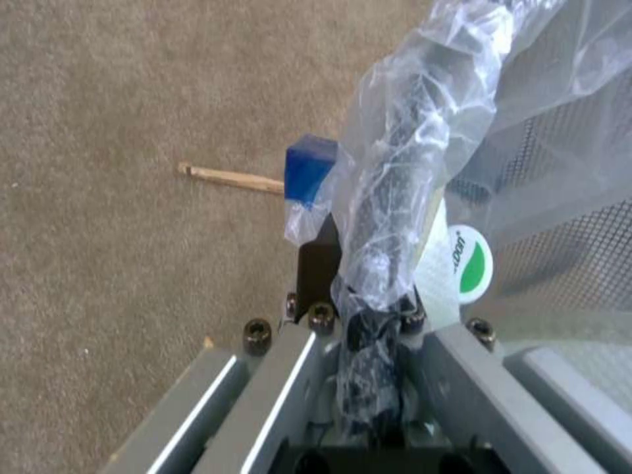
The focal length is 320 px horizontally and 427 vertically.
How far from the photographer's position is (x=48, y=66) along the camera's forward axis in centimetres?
40.9

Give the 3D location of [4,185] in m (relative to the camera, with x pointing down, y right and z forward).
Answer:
(-0.043, -0.352, 0.355)

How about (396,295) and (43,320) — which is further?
(43,320)

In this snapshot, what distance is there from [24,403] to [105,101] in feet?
0.94

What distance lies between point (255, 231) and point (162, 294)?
144mm

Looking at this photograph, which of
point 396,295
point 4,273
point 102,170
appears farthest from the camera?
point 102,170

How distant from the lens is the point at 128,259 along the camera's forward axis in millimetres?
395

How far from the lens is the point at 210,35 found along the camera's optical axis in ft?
1.77

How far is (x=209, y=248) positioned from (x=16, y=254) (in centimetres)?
20.3

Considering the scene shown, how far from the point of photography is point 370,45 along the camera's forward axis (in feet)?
2.35

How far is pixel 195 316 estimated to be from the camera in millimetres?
413

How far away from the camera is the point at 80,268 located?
1.207ft

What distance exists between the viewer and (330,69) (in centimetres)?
64.3

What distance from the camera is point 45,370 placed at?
1.075ft

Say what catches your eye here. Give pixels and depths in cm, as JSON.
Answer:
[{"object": "floor", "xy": [118, 197], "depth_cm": 41.0}]

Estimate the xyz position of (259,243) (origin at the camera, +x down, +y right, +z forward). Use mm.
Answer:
(6, -89, 481)

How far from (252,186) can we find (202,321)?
0.551 feet

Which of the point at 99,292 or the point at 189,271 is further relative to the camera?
the point at 189,271
